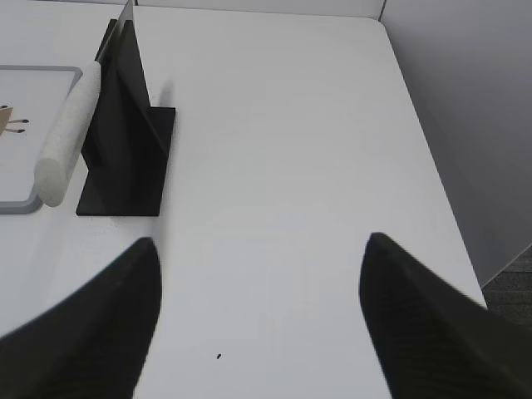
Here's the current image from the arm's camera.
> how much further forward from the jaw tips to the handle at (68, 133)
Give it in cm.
16.0 centimetres.
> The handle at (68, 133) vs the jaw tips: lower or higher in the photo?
Higher.
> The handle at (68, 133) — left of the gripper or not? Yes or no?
Yes.
